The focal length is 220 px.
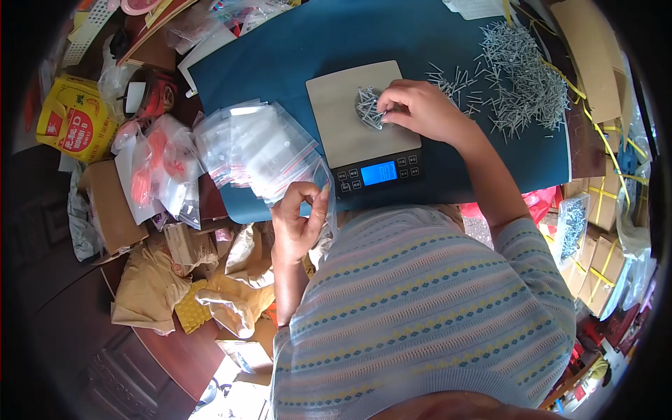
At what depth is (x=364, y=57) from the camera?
322 mm

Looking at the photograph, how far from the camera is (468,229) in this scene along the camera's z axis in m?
0.881

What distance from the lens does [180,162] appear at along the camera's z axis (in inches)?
14.47

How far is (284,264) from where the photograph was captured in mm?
293

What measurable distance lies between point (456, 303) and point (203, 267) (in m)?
1.293

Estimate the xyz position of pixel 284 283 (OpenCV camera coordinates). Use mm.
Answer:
(-81, 117, 314)

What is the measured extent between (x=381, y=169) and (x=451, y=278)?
228mm

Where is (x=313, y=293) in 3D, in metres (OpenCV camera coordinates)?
(-0.026, 0.098, 0.236)

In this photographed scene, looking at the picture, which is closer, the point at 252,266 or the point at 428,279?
the point at 428,279

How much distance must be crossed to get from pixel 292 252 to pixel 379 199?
0.641ft

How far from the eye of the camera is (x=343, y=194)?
387mm

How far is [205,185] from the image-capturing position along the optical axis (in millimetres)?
431

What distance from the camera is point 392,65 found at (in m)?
0.288

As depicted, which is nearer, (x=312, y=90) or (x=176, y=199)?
(x=312, y=90)

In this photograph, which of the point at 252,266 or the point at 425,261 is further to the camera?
the point at 252,266

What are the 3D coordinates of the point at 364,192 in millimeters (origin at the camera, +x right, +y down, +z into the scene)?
(51, -29, 384)

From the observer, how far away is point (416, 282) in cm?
19.4

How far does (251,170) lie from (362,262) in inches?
10.92

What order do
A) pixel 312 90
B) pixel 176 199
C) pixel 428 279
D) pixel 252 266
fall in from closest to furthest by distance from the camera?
pixel 428 279
pixel 312 90
pixel 176 199
pixel 252 266

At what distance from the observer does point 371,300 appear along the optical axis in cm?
20.3

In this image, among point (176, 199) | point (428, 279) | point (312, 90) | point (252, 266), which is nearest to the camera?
point (428, 279)

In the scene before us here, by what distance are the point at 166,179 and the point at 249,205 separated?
0.690 ft

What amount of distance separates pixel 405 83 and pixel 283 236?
0.249 m
